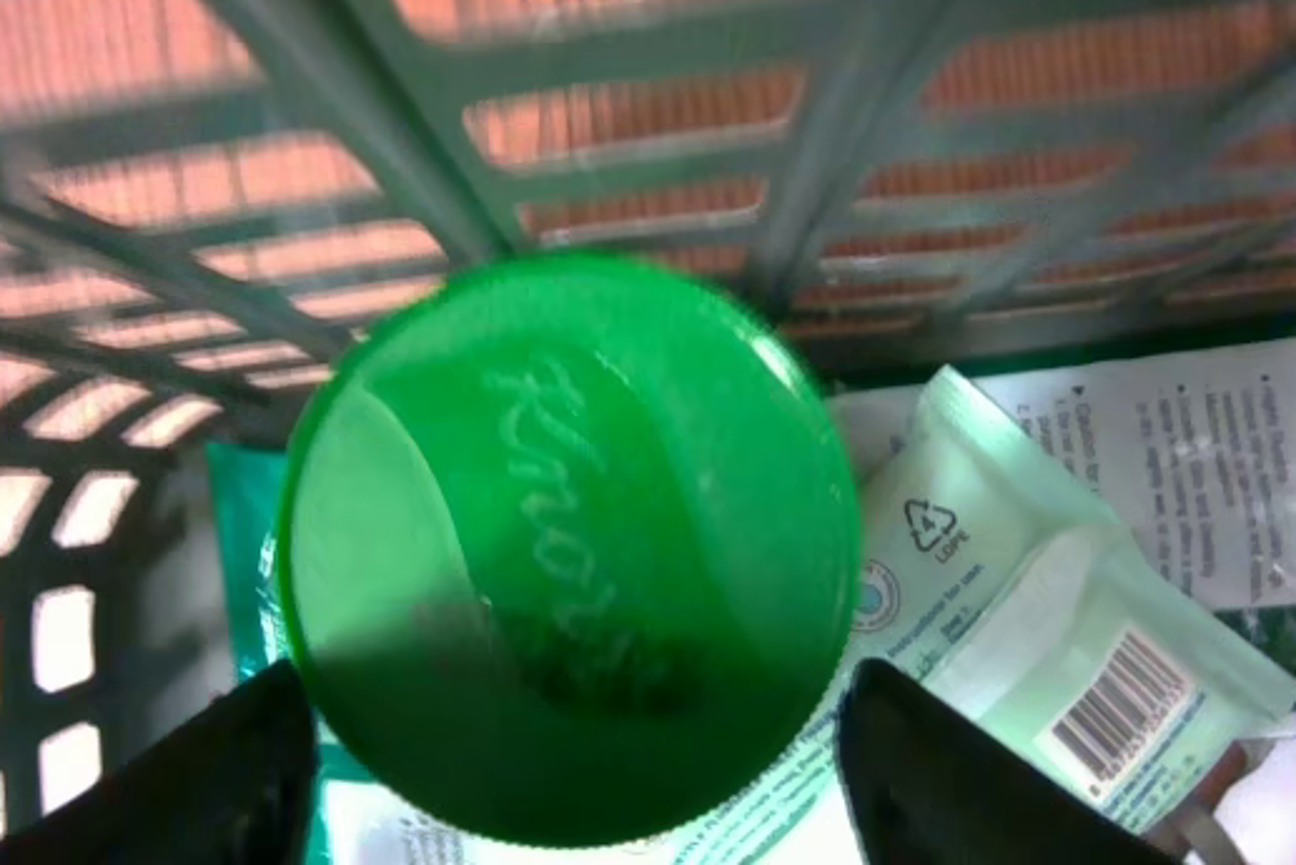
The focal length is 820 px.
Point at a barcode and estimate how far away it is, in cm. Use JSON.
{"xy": [1106, 728], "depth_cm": 14.5}
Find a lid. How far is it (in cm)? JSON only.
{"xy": [572, 502], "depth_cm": 8.8}
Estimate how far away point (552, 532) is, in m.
0.09
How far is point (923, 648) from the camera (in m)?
0.15
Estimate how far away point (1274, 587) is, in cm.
15.5
